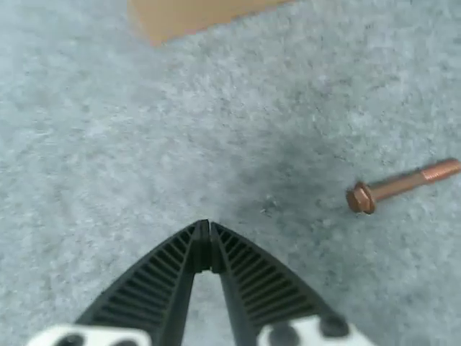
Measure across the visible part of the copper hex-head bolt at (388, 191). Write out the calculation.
Actual size ≈ 6.7 cm
Opposite edges: (348, 202), (449, 176)
Size in pixels = √((449 - 348)² + (202 - 176)²) = 104 px
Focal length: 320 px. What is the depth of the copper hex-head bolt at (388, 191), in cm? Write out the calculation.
Depth = focal length × actual size / size in pixels = 320 × 6.7 / 104 = 20.6 cm
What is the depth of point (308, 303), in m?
0.084
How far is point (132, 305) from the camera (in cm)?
8.5
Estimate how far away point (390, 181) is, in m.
0.211
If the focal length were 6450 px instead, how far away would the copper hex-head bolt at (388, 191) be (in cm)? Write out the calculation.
Depth = focal length × actual size / size in pixels = 6450 × 6.7 / 104 = 415.5 cm
